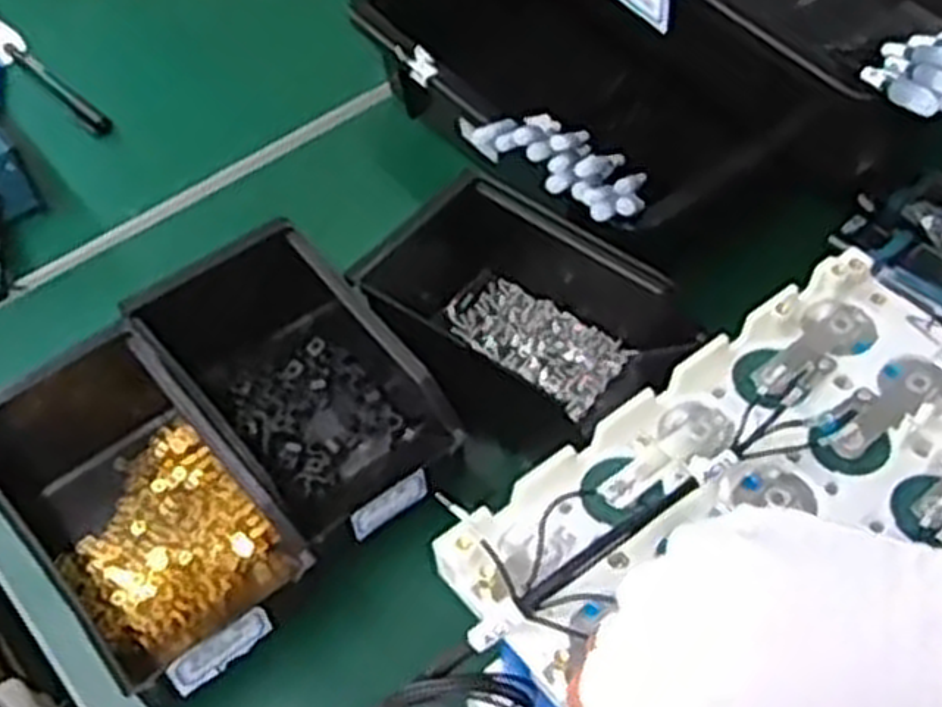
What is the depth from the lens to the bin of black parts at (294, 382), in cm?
62.4
